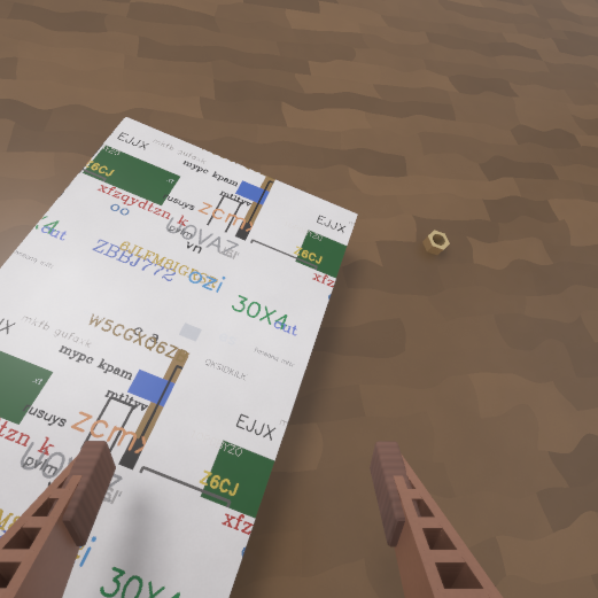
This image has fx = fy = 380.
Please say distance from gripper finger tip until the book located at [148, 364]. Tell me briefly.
6.1 cm.

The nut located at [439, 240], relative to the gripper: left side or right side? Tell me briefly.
Easy: right.

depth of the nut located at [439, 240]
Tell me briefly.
Roughly 24.6 cm from the viewpoint.

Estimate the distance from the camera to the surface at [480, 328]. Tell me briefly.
22.8 cm or so.

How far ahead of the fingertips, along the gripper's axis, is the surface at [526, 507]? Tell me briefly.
Still 3.2 cm.

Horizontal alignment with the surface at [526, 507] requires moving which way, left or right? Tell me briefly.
Right, judging by the image.

